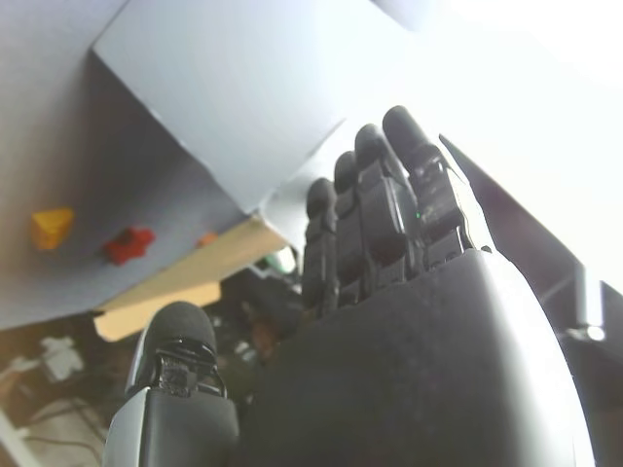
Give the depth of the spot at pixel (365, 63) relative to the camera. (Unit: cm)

Maybe 19 centimetres.

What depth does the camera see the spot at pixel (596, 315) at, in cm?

It's 45 centimetres away.

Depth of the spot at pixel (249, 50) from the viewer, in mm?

196 millimetres or so.

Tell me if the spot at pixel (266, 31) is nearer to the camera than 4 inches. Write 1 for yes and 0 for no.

0

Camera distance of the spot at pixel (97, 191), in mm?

The camera is 319 millimetres from the spot at pixel (97, 191).

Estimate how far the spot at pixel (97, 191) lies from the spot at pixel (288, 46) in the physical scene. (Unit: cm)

Around 25 centimetres, point to point.

